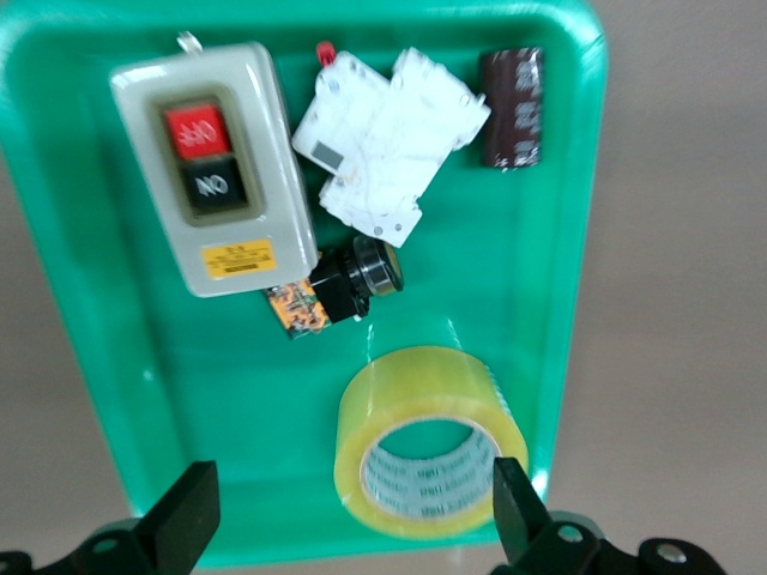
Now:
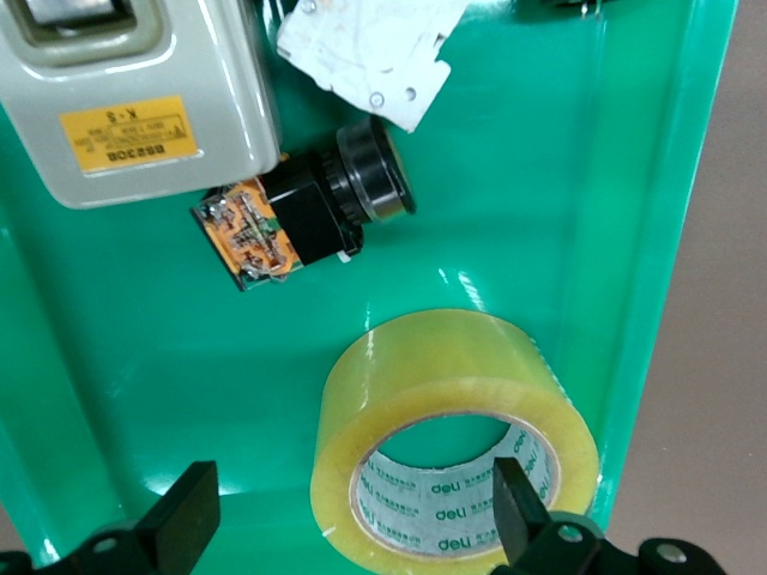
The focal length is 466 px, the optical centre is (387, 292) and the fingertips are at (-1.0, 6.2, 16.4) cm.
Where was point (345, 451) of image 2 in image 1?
[357, 445]
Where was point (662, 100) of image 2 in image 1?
[554, 222]
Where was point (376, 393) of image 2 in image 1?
[377, 405]
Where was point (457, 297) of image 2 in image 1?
[433, 338]
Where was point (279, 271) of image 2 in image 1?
[316, 326]
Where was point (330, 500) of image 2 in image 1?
[346, 477]
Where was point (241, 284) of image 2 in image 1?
[290, 335]
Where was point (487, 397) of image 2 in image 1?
[450, 408]
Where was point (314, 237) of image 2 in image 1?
[339, 306]
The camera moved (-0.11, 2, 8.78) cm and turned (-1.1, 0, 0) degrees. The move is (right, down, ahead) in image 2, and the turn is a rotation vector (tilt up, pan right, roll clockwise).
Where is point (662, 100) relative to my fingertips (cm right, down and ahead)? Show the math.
In image 1: (554, 222)
Lens distortion: small
Without the rotation = (554, 222) rotated by (1.1, 0, 0) degrees = (555, 213)
Shift in y = 213 − 100 = 113 px
Pixels from centre = 213 − 292 = -79 px
Depth = (focal length × move down − pixels from centre × move ahead) ÷ shift = (466 × 2 − (-79) × 8.78) ÷ 113 = (932 − (-693.62)) ÷ 113 = 1625.62 ÷ 113 = 14.4 cm
Right of the camera = (x − centre x) × depth ÷ focal length = (662 − 387) × 14.4 ÷ 466 = 8.5 cm
Down from the camera = (y − centre y) × depth ÷ focal length = (100 − 292) × 14.4 ÷ 466 = -5.9 cm
Offset = (right, down, depth) − fingertips = (8.5, -5.9, 14.4) − (-1.0, 6.2, 16.4) = (9.5, -12.1, -2.0) cm
Between the fingers? no
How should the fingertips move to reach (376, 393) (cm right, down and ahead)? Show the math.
In image 1: (377, 405)
Lens distortion: small
Without the rotation = (377, 405) rotated by (1.1, 0, 0) degrees = (377, 396)
Shift in y = 396 − 393 = 3 px, too small to triangulate
Depth ≈ 16.6 cm
Right of the camera = (x − centre x) × depth ÷ focal length = (376 − 387) × 16.6 ÷ 466 = -0.4 cm
Down from the camera = (y − centre y) × depth ÷ focal length = (393 − 292) × 16.6 ÷ 466 = 3.6 cm
Offset = (right, down, depth) − fingertips = (-0.4, 3.6, 16.6) − (-1.0, 6.2, 16.4) = (0.6, -2.6, 0.2) cm
Between the fingers? no
